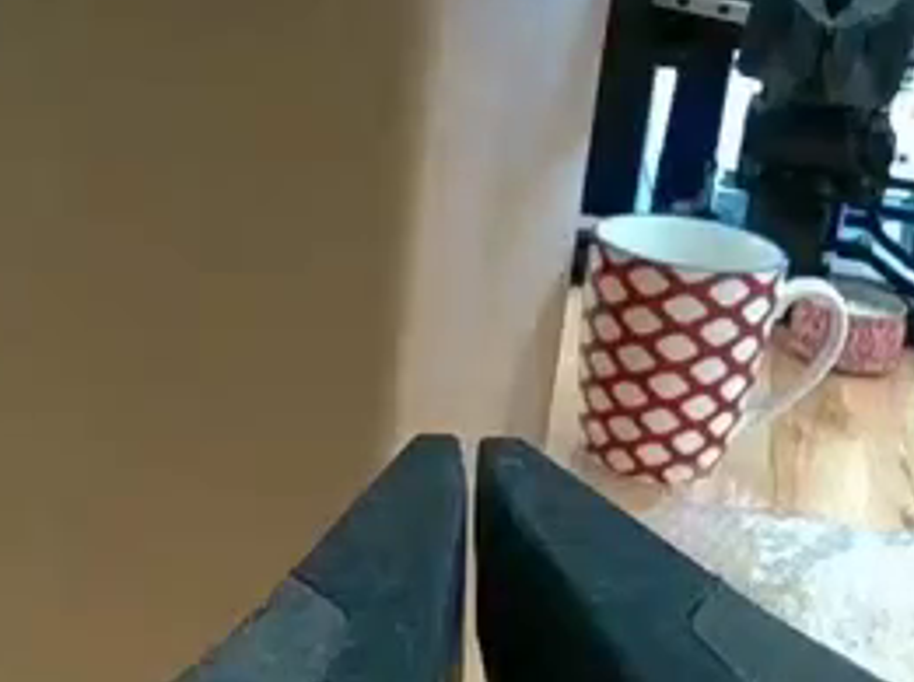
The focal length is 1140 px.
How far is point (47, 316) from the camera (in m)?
0.231
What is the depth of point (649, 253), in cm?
47.6
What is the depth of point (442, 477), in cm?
9.6
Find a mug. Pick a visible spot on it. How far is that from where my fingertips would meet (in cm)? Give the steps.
Where the fingertips would meet: pixel (482, 497), depth ≈ 11.0 cm
Mug: pixel (691, 299), depth ≈ 44.2 cm
Ahead = object depth - fingertip depth = 44.2 - 11.0 = 33.2 cm
Right of the fingertips ≈ 11.2 cm
Down from the fingertips ≈ -1.9 cm
Total distance = √(ahead² + right² + down²) = √(33.2² + 11.2² + (-1.9)²) = 35.1 cm
